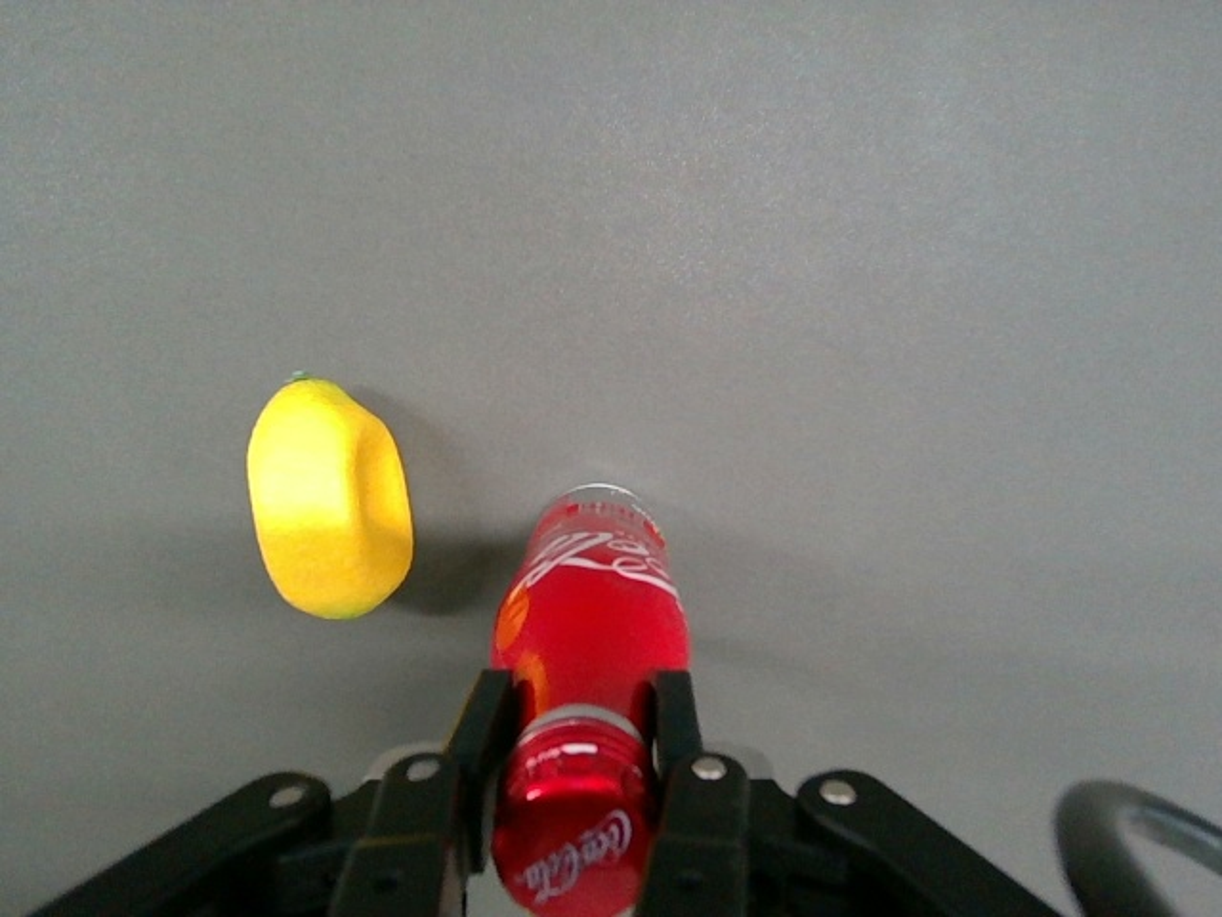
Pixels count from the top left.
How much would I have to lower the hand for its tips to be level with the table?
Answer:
~136 millimeters
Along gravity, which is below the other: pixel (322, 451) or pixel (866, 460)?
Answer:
pixel (866, 460)
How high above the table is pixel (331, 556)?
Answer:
~51 millimeters
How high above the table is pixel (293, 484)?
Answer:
~54 millimeters
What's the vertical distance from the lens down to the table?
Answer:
~282 millimeters
